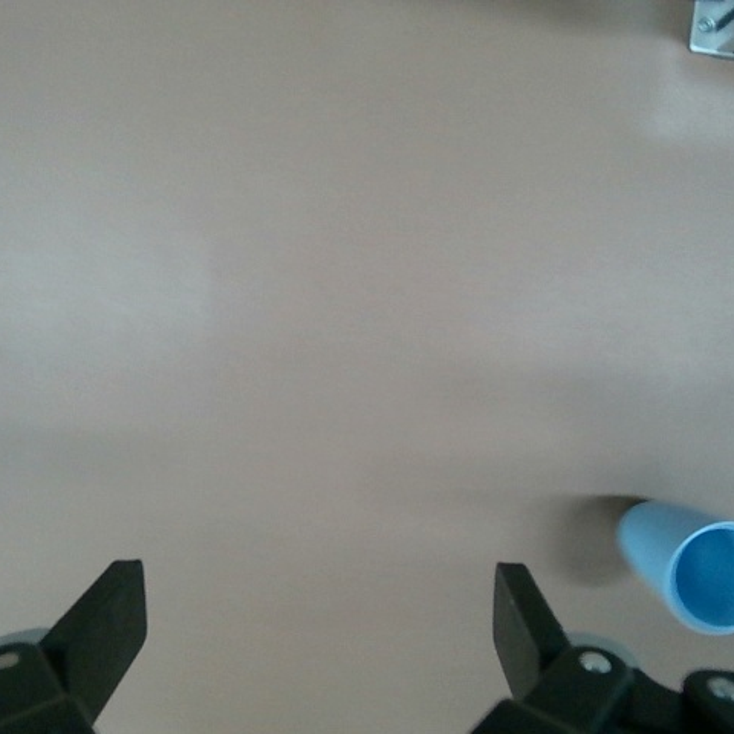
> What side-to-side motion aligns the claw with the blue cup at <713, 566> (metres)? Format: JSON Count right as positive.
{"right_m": 0.291}
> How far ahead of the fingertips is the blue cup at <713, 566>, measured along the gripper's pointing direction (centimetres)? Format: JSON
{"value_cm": 29.0}
